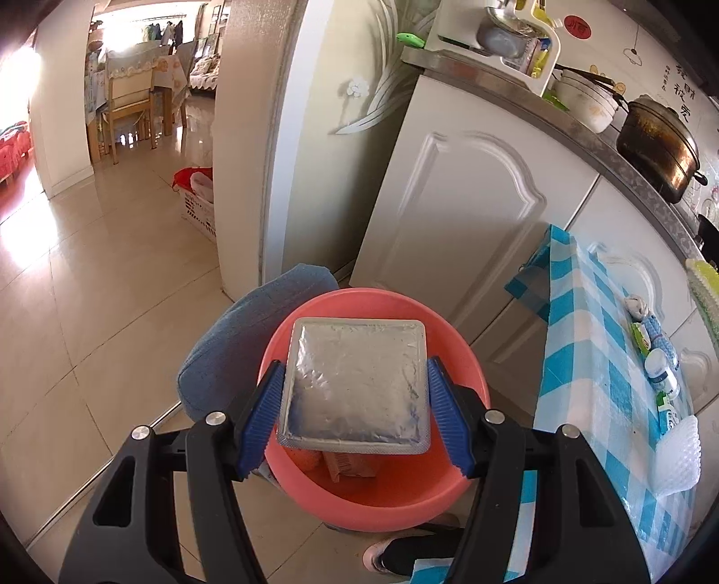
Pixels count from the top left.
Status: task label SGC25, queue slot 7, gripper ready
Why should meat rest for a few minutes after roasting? Resting helps the meat hold on to its juices when it is cut.
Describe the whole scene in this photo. A gripper holds a square silver packet above a pink basin on a tiled kitchen floor. White cabinets with pots on the counter stand to the right, beside a surface covered with a checked cloth. A doorway on the left opens to a bright room with a table and a chair.
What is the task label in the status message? SGC25
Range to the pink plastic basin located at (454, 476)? 18.0cm.
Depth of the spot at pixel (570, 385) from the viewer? 17.8cm.
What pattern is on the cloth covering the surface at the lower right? Blue and white checks
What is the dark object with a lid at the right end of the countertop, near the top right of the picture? A cooking pot
